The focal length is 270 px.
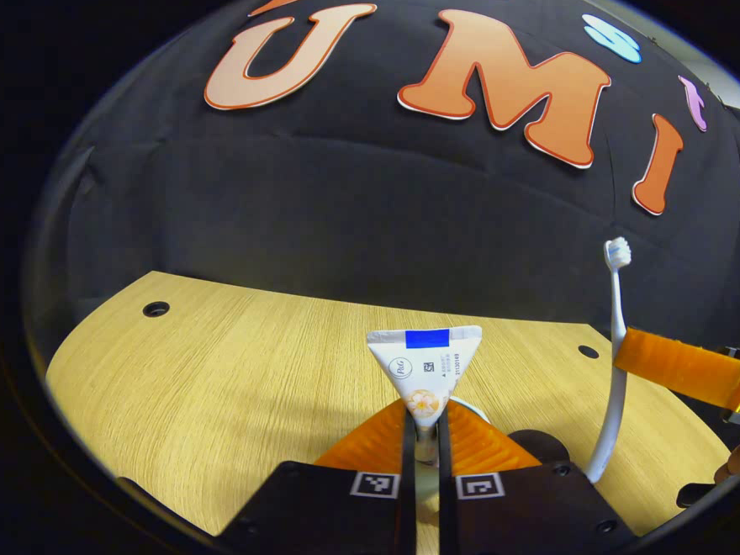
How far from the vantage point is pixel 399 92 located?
35.0 centimetres

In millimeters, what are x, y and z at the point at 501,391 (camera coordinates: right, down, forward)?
(194, 201, 342)

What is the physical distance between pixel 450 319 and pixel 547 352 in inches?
9.03

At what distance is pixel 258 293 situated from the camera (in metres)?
0.534

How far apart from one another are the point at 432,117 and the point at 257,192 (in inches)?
13.38

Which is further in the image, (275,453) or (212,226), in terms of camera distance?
(212,226)

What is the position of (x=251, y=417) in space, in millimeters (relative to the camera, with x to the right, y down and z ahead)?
(-150, 180, 255)

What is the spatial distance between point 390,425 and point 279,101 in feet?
1.742

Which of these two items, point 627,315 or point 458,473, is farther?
point 627,315

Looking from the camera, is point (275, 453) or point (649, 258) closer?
point (275, 453)

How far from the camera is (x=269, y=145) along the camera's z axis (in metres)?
0.405

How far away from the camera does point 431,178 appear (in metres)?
0.429

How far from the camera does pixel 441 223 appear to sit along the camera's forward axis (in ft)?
1.543

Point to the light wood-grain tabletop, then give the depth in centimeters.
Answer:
(236, 374), 31.7 centimeters

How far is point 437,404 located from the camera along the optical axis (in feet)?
0.360

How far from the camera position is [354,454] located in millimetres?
84

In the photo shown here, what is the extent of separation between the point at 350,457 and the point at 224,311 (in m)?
0.457

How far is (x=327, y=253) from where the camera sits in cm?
50.4
